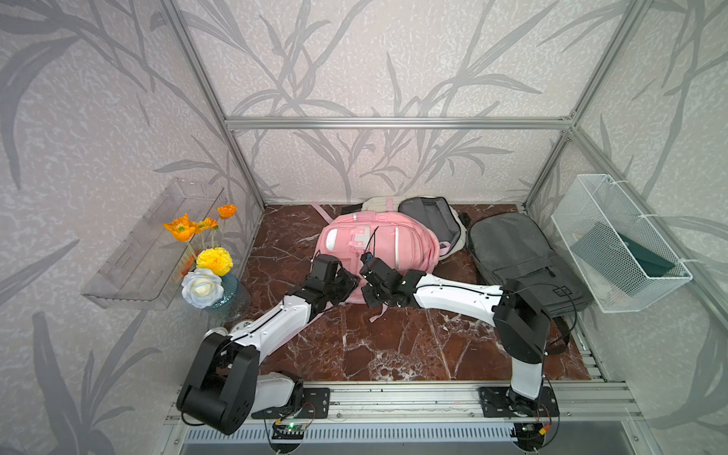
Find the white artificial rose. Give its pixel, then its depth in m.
(209, 290), 0.613 m
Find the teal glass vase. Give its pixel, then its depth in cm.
(229, 309), 88.6 cm
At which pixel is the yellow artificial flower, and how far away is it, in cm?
(218, 260), 68.1 cm
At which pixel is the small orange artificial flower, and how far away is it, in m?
(225, 212), 0.750 m
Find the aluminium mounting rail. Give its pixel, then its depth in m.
(349, 403), 0.765 m
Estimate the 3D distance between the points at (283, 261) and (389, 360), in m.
0.527
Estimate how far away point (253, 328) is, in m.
0.491
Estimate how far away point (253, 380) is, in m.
0.439
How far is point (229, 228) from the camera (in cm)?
104.0
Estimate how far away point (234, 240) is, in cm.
107.2
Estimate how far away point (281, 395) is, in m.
0.607
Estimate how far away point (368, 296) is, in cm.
76.8
